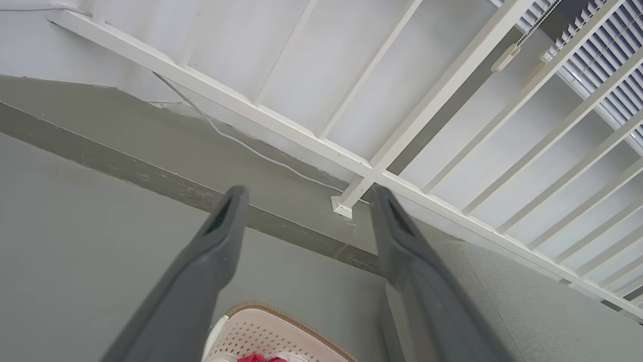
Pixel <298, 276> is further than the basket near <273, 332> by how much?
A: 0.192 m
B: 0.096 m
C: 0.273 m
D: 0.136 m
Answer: C
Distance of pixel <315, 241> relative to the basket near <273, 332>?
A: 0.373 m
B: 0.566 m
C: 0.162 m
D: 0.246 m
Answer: A
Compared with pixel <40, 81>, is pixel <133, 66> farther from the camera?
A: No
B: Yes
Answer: B
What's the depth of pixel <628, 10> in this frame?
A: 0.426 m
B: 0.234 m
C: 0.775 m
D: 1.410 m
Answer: C
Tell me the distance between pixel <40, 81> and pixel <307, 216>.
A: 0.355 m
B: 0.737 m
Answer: B
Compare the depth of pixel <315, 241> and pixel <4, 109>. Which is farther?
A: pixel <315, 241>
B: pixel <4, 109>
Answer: A
